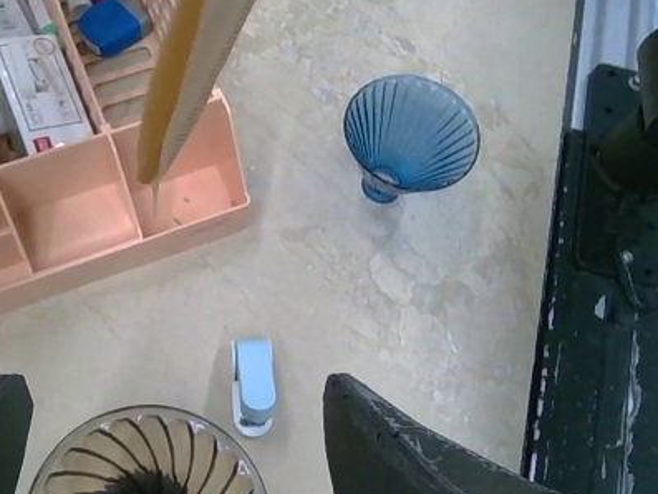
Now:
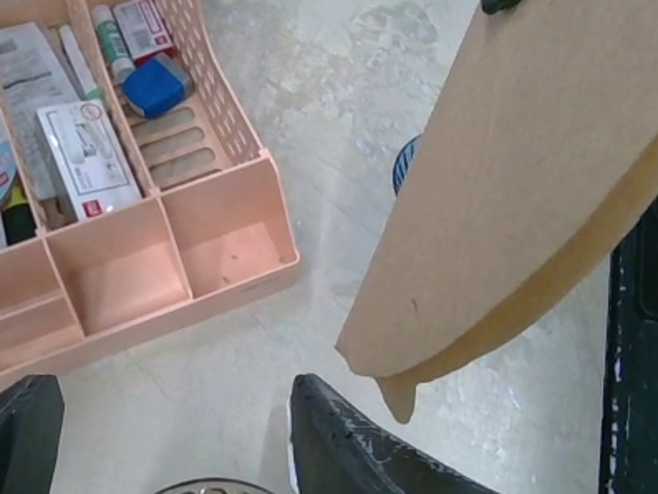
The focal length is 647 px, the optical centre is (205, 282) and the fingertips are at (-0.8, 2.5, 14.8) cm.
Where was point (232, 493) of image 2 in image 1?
[168, 419]
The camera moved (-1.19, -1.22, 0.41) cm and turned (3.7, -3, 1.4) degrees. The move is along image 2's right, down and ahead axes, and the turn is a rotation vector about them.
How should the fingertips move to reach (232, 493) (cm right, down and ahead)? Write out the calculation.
In image 1: (168, 419)
Lens distortion: small
With the camera's turn undone = (168, 419) rotated by (-3.7, 3, -1.4) degrees = (206, 464)
Shift in y = 464 - 493 = -29 px
Pixels from centre = 464 - 282 = 182 px
Depth = (focal length × move down - pixels from centre × move ahead) / shift = (647 × (-1.22) - 182 × 0.41) / (-29) = (-789.34 - 74.62) / (-29) = -863.96 / (-29) = 29.8 cm
Right of the camera = (x - centre x) × depth / focal length = (232 - 205) × 29.8 / 647 = 1.2 cm
Down from the camera = (y - centre y) × depth / focal length = (493 - 282) × 29.8 / 647 = 9.7 cm
From the fingertips = (right, down, depth) - fingertips = (1.2, 9.7, 29.8) - (-0.8, 2.5, 14.8) = (2.0, 7.2, 15.0) cm
Between the fingers? no
